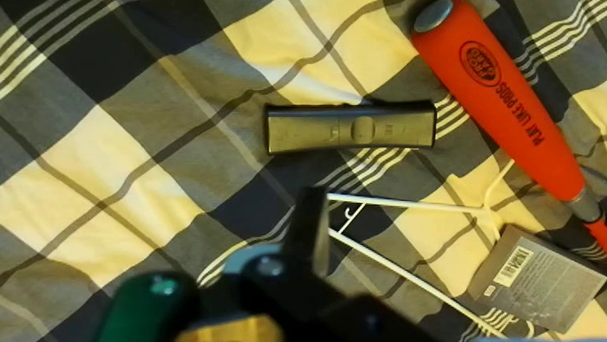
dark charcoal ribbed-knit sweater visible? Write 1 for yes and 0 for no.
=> 0
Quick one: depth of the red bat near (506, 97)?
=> Maybe 60.7 centimetres.
